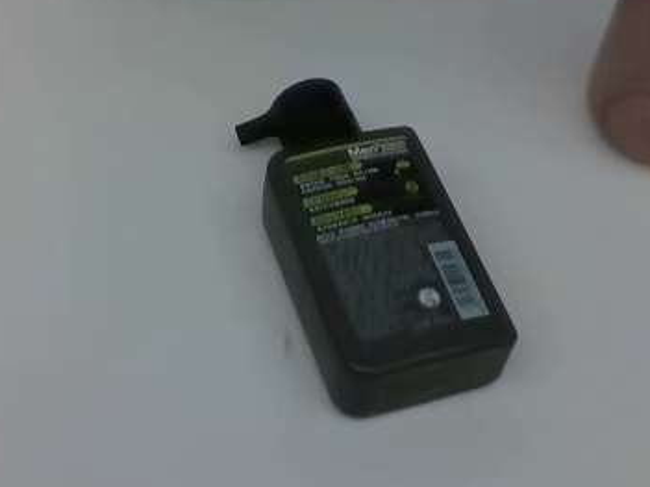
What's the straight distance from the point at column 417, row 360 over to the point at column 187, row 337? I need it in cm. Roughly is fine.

Roughly 9 centimetres.

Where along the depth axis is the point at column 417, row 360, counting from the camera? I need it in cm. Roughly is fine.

38 centimetres, roughly.

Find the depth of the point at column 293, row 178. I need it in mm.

About 416 millimetres from the camera.

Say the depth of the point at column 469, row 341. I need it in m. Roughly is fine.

Estimated at 0.38 metres.

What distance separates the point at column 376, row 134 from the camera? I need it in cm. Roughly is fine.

43 centimetres or so.

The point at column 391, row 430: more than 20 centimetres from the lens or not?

yes

